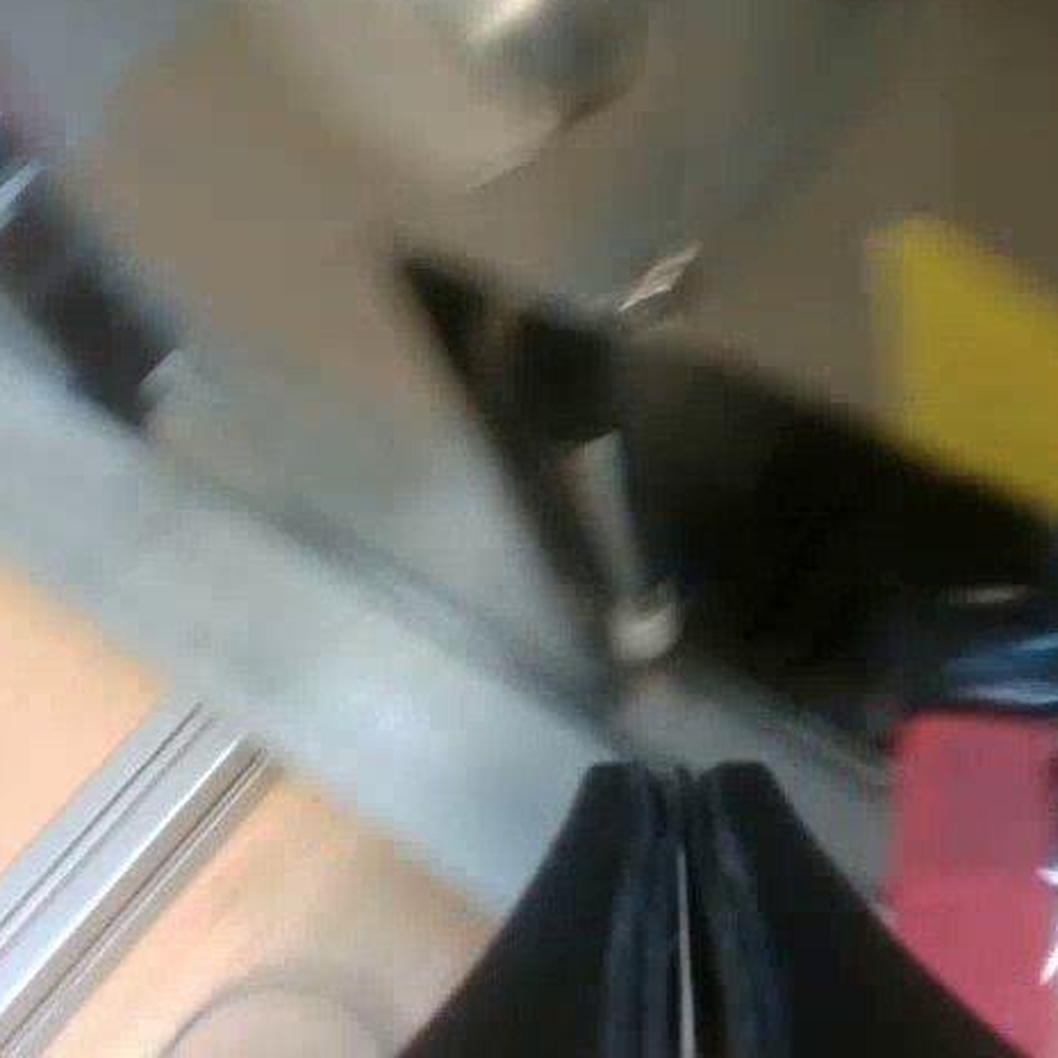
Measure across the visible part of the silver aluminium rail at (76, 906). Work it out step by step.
Physical size ≈ 3.8 cm
Endpoints: (20, 855), (124, 950)
Apparent size = √((124 - 20)² + (950 - 855)²) = 141 px
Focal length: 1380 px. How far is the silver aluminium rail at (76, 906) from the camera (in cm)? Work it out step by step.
Depth = focal length · physical size / apparent size = 1380 · 3.8 / 141 = 37.2 cm
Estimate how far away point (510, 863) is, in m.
0.334
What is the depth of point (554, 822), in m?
0.338
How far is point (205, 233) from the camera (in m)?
0.271
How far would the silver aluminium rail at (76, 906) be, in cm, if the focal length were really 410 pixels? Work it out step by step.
Depth = focal length · physical size / apparent size = 410 · 3.8 / 141 = 11.0 cm
